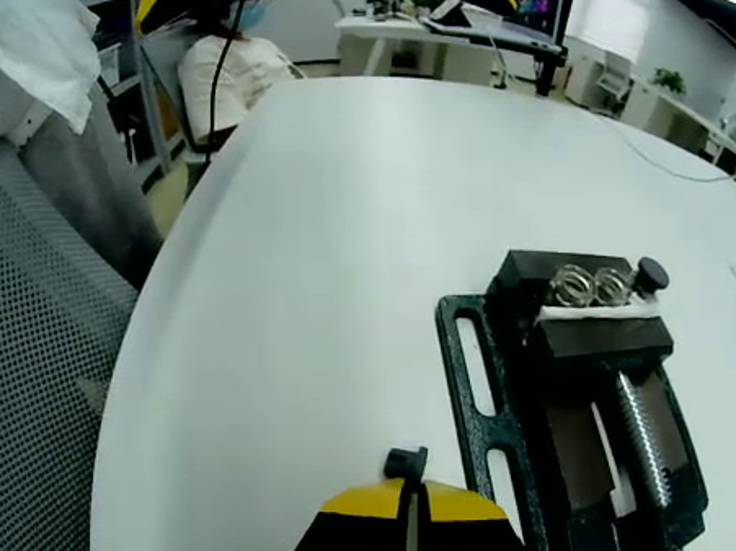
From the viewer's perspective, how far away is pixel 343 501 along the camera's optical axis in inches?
3.14

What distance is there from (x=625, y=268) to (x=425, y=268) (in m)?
0.117

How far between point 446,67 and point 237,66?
2.149 meters

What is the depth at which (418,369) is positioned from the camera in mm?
158

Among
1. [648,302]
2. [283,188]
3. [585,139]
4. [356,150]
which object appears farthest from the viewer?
[585,139]

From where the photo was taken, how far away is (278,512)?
0.110 meters

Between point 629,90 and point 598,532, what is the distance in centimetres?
433.6

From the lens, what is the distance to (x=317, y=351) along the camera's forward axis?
0.163 metres

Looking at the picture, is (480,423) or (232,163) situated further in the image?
(232,163)

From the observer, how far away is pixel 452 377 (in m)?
0.151

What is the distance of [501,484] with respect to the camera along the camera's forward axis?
11.6 centimetres

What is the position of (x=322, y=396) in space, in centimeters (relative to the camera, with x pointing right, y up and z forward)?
(-2.1, -5.4, 14.7)

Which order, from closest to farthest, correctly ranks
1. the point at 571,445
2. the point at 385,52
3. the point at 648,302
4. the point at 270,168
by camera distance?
the point at 571,445
the point at 648,302
the point at 270,168
the point at 385,52

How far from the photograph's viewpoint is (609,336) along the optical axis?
11.8 cm

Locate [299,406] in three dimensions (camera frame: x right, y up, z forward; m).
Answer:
(-0.031, -0.057, 0.143)

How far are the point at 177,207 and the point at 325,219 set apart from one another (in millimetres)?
1578

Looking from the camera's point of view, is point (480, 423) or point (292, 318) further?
point (292, 318)

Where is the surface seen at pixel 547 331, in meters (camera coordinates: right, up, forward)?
(0.070, -0.021, 0.121)

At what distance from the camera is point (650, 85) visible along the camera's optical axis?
223.8 centimetres

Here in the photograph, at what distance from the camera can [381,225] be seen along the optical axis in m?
0.232

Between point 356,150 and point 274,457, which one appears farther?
point 356,150

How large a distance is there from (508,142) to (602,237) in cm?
16.8

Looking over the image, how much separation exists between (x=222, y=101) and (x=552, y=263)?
0.759 meters
